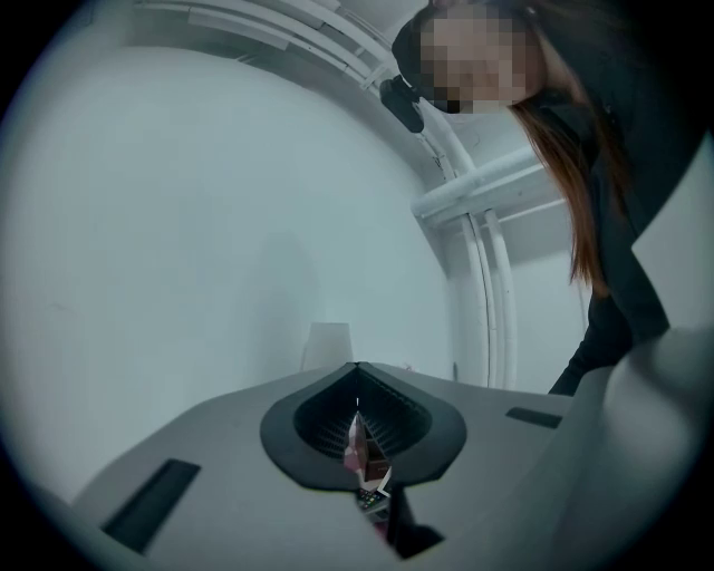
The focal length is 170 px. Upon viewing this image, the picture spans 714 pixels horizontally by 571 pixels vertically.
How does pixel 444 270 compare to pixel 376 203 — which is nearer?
pixel 376 203

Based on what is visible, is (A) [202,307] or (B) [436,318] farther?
(B) [436,318]

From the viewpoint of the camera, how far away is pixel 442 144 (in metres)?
1.23

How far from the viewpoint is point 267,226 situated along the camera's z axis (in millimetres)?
521

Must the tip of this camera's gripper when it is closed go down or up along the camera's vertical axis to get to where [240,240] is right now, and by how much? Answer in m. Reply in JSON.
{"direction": "up", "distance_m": 0.192}

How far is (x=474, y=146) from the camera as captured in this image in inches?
44.73

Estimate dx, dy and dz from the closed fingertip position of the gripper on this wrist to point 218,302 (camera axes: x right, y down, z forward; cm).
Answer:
(-39.4, -0.2, 28.5)

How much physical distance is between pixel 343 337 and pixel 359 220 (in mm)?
599

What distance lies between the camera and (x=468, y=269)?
129.8 cm

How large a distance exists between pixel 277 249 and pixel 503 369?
143.1cm

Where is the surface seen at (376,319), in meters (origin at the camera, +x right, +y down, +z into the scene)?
(0.095, 0.163, 0.772)

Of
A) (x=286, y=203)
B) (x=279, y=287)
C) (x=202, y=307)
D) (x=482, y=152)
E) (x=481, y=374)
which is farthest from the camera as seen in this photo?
(x=482, y=152)

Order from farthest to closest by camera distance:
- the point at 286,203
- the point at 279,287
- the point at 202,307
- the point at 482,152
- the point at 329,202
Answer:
the point at 482,152 > the point at 329,202 > the point at 286,203 > the point at 279,287 > the point at 202,307

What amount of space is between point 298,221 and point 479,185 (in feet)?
3.70

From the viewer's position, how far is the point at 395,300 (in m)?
0.89

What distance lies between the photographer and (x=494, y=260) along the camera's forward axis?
3.369ft

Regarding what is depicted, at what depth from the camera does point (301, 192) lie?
63.0cm

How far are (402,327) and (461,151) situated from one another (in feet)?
4.39

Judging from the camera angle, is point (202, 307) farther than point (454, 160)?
No

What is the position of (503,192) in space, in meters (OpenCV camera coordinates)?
(1.014, -0.636, 0.854)

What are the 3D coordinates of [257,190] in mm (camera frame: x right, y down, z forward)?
(-355, -340, 509)

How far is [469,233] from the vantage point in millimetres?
1122

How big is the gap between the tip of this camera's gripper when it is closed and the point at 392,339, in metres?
0.77

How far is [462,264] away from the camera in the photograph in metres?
1.34

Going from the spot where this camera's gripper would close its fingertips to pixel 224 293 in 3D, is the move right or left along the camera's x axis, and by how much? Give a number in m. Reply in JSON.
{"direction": "left", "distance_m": 0.381}

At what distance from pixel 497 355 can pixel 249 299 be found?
1.38 m

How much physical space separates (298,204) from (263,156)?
0.26 m
